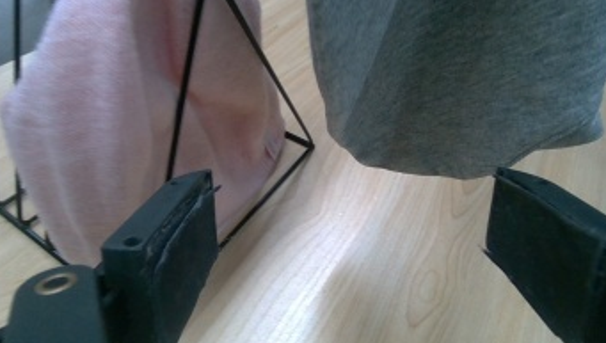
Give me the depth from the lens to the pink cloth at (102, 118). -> 13.1 cm
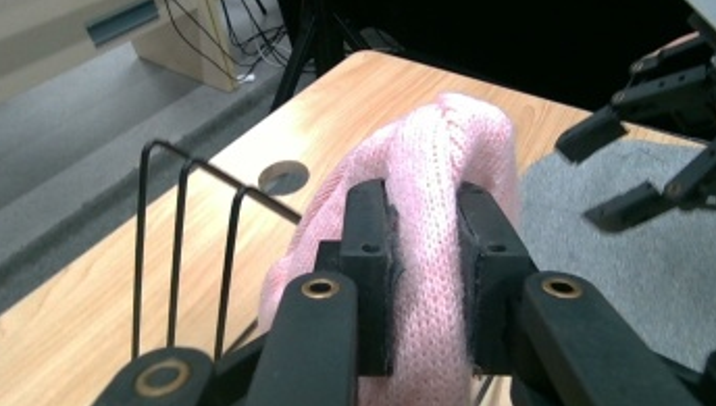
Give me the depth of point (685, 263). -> 33.3 cm
